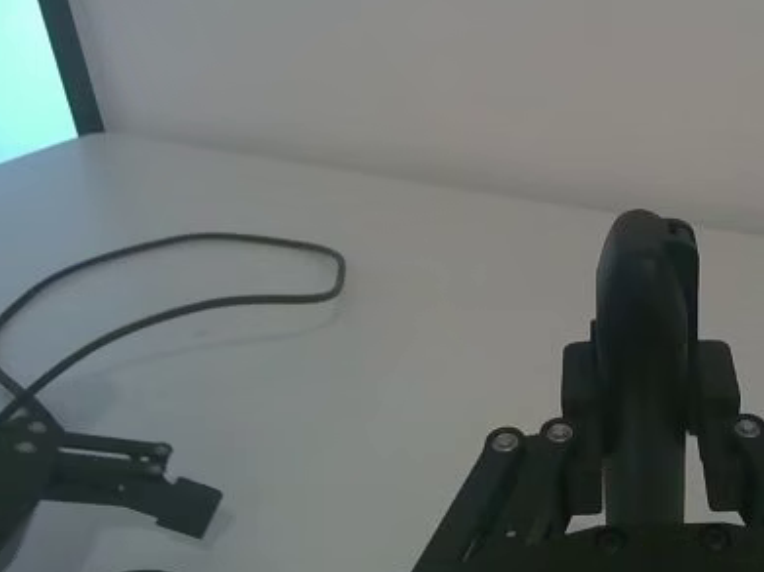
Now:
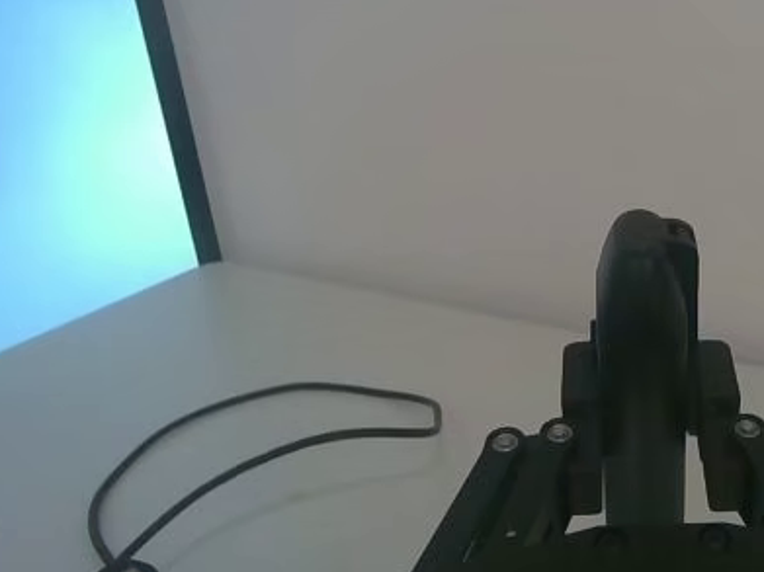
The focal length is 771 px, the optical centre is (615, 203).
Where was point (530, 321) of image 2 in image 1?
[437, 183]
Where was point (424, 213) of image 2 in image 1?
[325, 76]
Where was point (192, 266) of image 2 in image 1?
[70, 137]
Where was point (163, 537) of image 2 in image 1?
[64, 377]
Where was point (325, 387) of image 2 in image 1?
[225, 241]
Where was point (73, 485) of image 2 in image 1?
out of view
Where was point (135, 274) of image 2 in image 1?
[4, 148]
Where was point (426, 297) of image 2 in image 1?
[329, 164]
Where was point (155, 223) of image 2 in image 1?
[24, 91]
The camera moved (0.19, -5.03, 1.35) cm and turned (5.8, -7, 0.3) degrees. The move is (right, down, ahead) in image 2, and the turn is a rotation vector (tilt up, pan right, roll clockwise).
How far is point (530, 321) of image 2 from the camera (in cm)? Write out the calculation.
Same point in image 1: (437, 183)
Lens distortion: small
With the camera's turn undone = (437, 183) rotated by (-5.8, 7, -0.3) degrees = (534, 262)
Disparity in y = 262 − 321 = -59 px
Pixels from centre = 262 − 203 = 59 px
Depth = (focal length × move down − pixels from centre × move ahead) ÷ disparity = (771 × (-5.03) − 59 × 1.35) ÷ (-59) = (-3878.13 − 79.65) ÷ (-59) = -3957.78 ÷ (-59) = 67.1 cm
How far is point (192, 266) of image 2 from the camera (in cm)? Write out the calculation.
Same point in image 1: (70, 137)
Lens distortion: too large to triangulate
Estimated depth ≈ 81.7 cm
